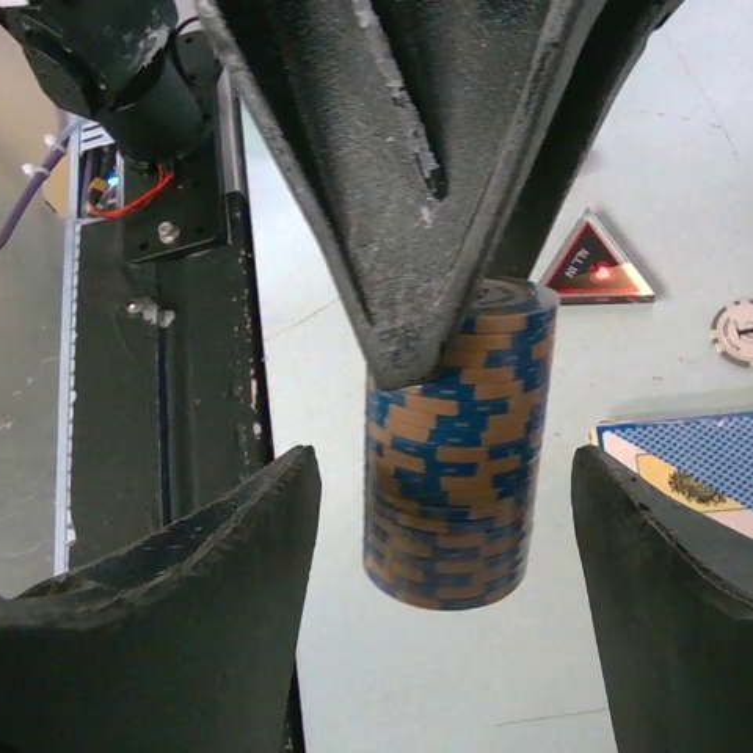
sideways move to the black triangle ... right by 87 mm
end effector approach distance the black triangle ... 213 mm
